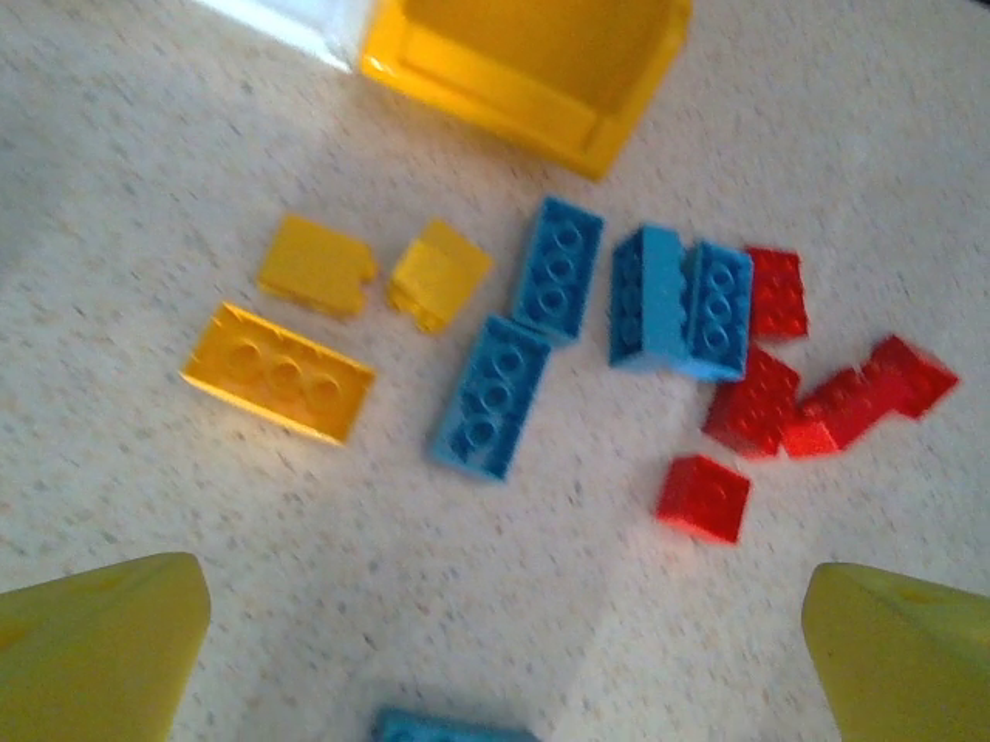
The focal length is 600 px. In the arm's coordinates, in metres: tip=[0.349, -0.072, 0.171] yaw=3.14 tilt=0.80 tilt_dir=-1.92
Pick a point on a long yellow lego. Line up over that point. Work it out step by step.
Long yellow lego: pixel (277, 371)
Going straight down, the gripper lands at: (373, 558)
Offset right in the image ≈ -0.041 m
Offset up in the image ≈ 0.068 m
Image right, in the arm's axes = (cos(yaw), sin(yaw)) = (cos(3.14), sin(3.14)) = (-1.000, 0.002)
Image up, in the arm's axes = (-sin(yaw), cos(yaw)) = (-0.002, -1.000)
Move = offset right × image right + offset up × image up = -0.041 × (-1.000, 0.002) + 0.068 × (-0.002, -1.000) = (0.041, -0.068) m
Target = tip + move = (0.349, -0.072) + (0.041, -0.068) = (0.390, -0.140) m
Length of the move = √(0.041² + (-0.068)²) = 0.079 m
Lined up before the move (within 0.02 m)? 0.079 ≥ 0.02, so no
